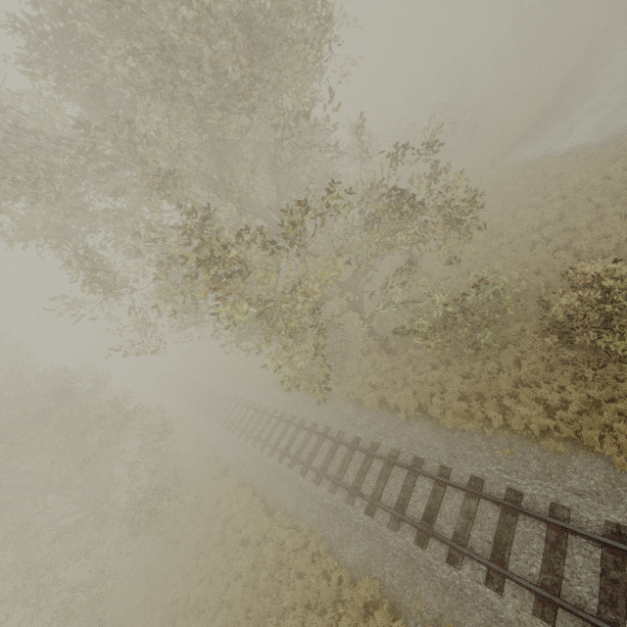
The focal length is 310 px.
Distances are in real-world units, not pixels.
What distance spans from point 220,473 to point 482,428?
51.8 feet

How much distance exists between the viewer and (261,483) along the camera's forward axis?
1609 centimetres

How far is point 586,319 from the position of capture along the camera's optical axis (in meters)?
8.32

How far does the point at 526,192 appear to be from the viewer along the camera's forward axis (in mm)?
18578

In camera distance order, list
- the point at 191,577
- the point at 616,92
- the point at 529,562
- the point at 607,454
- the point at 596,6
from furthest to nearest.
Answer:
the point at 596,6
the point at 616,92
the point at 191,577
the point at 607,454
the point at 529,562

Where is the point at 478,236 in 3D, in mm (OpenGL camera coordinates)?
(9725, 4531, -18469)

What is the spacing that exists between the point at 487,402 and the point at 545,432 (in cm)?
208

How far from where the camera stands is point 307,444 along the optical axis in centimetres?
1559

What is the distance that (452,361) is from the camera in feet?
45.0

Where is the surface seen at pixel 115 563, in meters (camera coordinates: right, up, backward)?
(-12.74, -16.07, -20.12)

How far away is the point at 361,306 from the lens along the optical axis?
53.1ft

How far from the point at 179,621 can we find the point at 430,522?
12385 mm

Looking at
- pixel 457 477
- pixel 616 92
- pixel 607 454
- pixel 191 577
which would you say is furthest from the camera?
pixel 616 92

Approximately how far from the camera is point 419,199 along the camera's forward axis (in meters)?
29.5

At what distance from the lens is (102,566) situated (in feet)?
51.3

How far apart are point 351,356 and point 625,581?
44.7 feet

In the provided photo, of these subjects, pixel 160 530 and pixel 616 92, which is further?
pixel 616 92

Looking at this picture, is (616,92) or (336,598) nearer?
(336,598)

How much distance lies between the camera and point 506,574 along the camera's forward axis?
7539 millimetres
